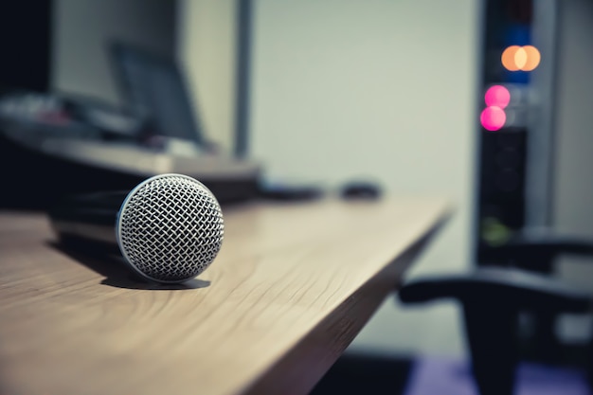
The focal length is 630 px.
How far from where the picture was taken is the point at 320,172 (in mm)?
2551

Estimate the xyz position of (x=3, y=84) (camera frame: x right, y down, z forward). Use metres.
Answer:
(-0.57, -0.22, 1.21)

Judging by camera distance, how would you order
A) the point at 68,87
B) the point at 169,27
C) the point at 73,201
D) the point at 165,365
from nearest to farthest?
1. the point at 165,365
2. the point at 73,201
3. the point at 68,87
4. the point at 169,27

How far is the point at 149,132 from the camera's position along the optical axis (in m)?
1.41

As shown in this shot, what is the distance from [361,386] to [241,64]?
4.56 feet

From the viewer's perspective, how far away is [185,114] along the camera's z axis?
1530mm

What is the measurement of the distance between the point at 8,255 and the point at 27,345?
0.89 ft

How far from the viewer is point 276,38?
2.59 meters

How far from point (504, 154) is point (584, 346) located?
1.21m

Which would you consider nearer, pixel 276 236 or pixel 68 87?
pixel 276 236

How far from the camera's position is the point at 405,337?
2.46m

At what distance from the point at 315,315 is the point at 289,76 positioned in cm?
235

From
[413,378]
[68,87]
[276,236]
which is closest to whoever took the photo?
[276,236]

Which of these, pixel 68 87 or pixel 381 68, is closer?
pixel 68 87

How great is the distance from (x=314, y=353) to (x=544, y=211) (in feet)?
9.04

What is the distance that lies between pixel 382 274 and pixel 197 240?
0.17 m

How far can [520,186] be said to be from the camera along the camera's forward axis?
141 inches

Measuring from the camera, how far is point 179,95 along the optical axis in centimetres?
153

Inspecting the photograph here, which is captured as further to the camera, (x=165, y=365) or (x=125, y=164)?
(x=125, y=164)

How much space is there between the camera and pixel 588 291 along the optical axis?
2.68 ft

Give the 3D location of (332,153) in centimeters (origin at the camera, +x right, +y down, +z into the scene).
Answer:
(15, -18, 254)

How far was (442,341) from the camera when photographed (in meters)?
2.48

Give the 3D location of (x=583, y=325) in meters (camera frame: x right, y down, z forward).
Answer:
(1.26, 0.56, 2.76)
